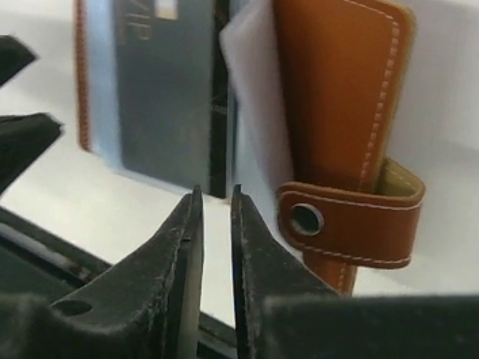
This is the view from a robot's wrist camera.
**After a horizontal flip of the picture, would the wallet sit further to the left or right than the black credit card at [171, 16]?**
left

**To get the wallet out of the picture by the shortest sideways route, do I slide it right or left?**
right

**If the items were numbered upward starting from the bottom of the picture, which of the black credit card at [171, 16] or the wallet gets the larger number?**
the black credit card

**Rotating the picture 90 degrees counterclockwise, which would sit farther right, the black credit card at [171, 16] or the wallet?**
the wallet

